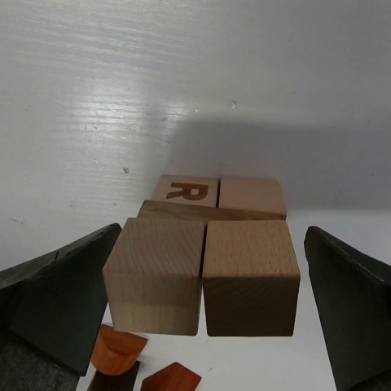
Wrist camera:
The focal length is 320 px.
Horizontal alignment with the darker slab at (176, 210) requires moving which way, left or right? left
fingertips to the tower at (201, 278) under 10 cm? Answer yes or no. yes
